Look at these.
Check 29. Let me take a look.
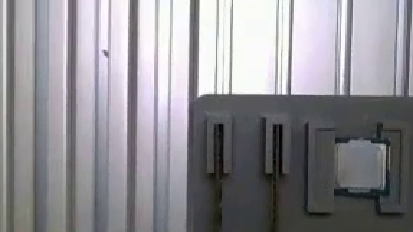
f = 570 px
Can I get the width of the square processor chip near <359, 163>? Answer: approx. 33 millimetres
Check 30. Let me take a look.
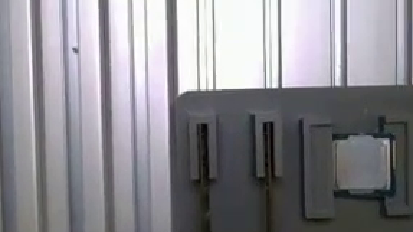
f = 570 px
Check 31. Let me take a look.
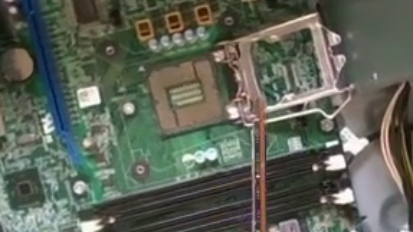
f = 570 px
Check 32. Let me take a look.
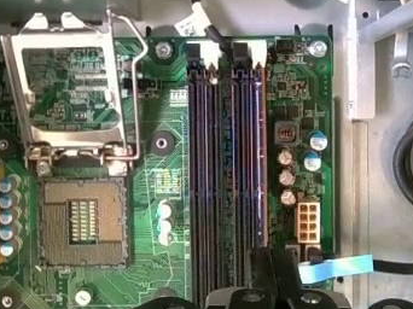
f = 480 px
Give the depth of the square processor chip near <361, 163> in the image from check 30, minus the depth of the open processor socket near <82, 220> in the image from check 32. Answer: 101 millimetres
